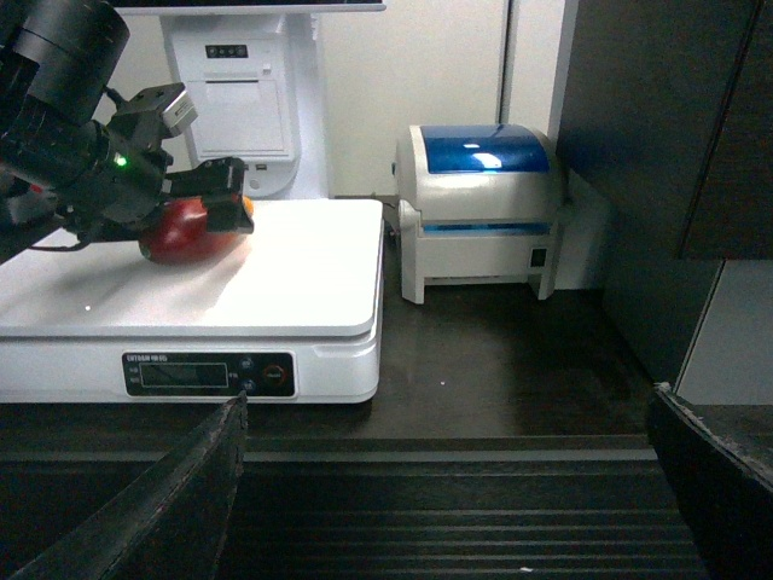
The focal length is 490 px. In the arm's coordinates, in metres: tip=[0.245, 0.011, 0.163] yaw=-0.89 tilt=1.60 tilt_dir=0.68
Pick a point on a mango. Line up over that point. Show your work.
Mango: at (181, 232)
Spot straight below the gripper: below the image
Error right in the image ≈ -0.195 m
Error up in the image ≈ 0.304 m
Image right, in the arm's axes = (cos(yaw), sin(yaw)) = (cos(-0.89), sin(-0.89)) = (0.629, -0.777)
Image up, in the arm's axes = (-sin(yaw), cos(yaw)) = (0.777, 0.629)
Move = error right × image right + error up × image up = -0.195 × (0.629, -0.777) + 0.304 × (0.777, 0.629) = (0.114, 0.343) m
Goal = tip + move = (0.245, 0.011) + (0.114, 0.343) = (0.359, 0.354) m
Length of the move = √(0.114² + 0.343²) = 0.361 m
Lined up already (within 0.02 m)? 0.361 ≥ 0.02, so no
